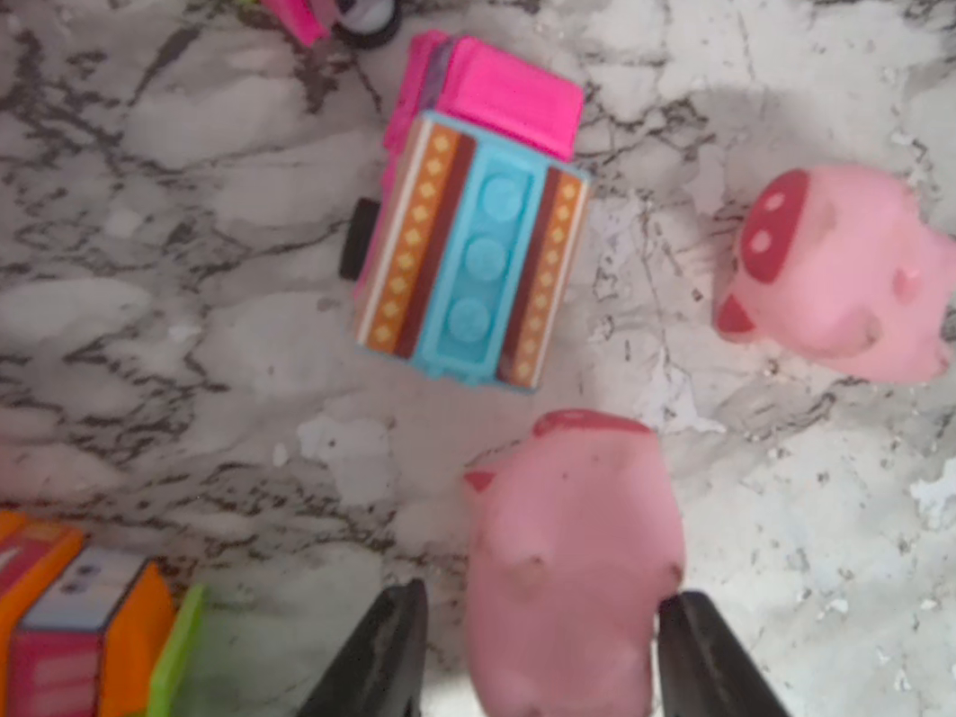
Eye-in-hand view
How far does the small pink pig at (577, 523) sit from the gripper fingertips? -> Looks like 0.8 in.
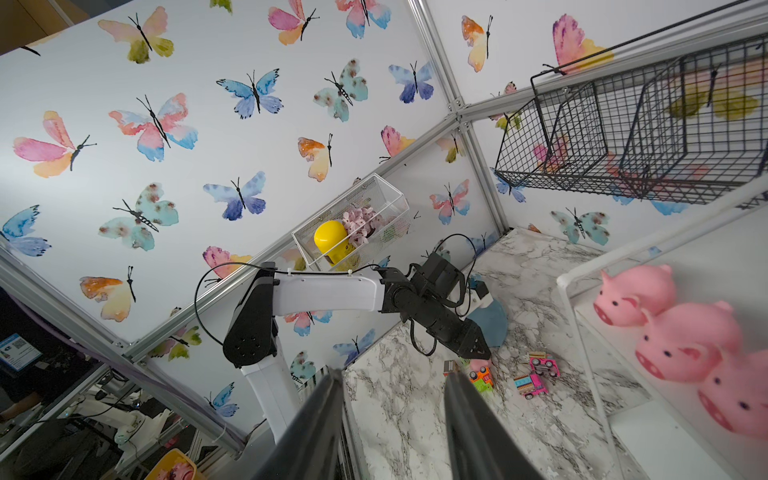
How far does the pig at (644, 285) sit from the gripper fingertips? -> Looks like 7.5 in.
